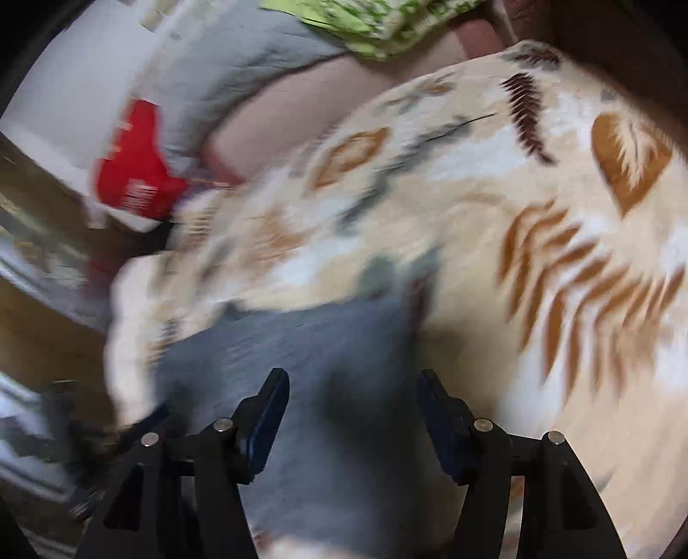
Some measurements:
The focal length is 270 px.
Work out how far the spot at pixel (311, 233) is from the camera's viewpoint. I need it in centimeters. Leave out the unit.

30.3

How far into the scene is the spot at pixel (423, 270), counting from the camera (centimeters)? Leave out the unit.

19.1

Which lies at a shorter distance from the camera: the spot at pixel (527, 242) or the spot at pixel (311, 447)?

spot at pixel (527, 242)

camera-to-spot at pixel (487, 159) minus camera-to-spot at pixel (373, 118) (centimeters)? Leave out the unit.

-17.0

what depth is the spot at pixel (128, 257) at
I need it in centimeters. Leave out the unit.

107.3

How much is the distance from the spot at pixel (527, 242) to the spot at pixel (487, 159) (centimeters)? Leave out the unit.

10.8

